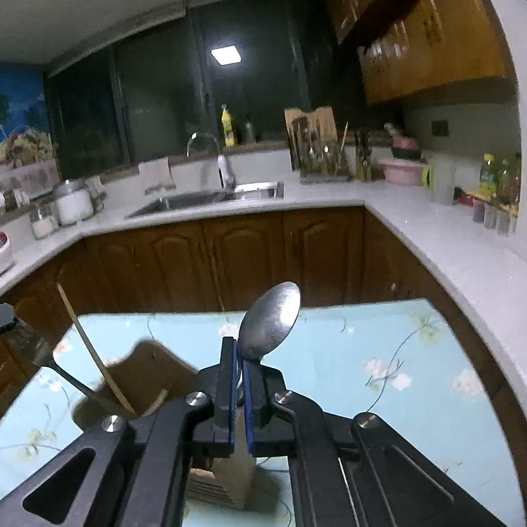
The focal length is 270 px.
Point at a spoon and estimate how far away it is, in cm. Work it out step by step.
Position in the image: (269, 321)
Edge pixels: (240, 356), (297, 286)
Apparent size = sqrt((297 - 240)^2 + (356 - 286)^2) = 90 px
Real size: about 3.7 cm
Depth = focal length * real size / apparent size = 270 * 3.7 / 90 = 11.1 cm
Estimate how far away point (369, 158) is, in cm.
122.8
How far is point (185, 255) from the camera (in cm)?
128.3
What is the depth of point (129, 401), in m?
0.23
